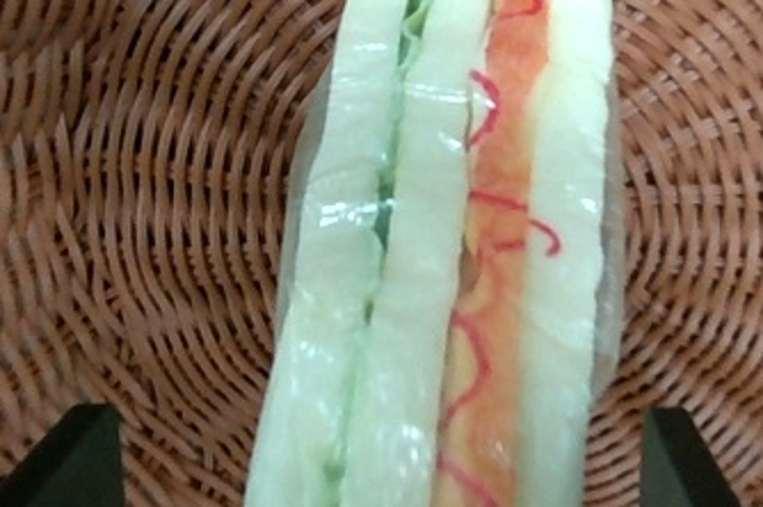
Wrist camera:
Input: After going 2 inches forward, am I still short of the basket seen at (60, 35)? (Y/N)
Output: Y
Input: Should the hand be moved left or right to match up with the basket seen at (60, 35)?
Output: left
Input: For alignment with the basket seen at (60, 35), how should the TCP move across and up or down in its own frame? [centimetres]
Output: left: 8.3; up: 6.8
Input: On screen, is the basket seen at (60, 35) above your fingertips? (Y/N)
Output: Y
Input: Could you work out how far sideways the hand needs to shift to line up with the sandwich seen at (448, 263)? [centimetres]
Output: right: 1.1
